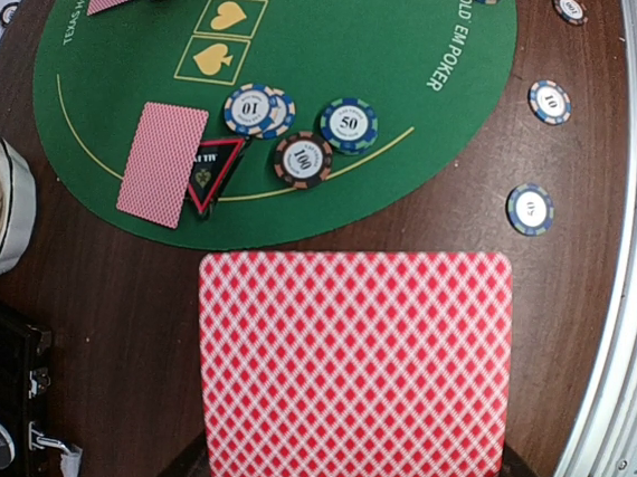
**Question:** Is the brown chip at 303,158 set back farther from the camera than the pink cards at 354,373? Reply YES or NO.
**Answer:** YES

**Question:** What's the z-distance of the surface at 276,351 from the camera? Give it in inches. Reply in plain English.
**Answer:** I'd estimate 2.8 inches.

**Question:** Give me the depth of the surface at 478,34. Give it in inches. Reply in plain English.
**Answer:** Roughly 10.4 inches.

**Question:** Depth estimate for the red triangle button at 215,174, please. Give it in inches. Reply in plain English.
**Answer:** It's roughly 10.2 inches from the lens.

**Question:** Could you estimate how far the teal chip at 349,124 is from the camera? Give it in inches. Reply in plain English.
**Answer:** 10.0 inches or so.

